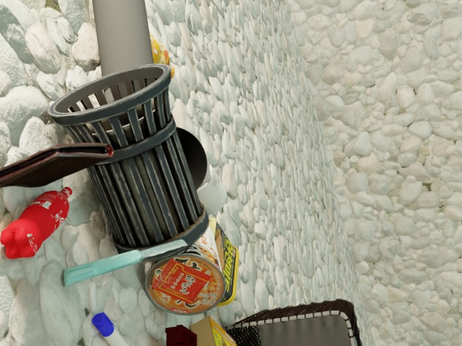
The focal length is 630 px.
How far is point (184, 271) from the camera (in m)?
0.94
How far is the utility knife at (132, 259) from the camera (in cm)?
79.7
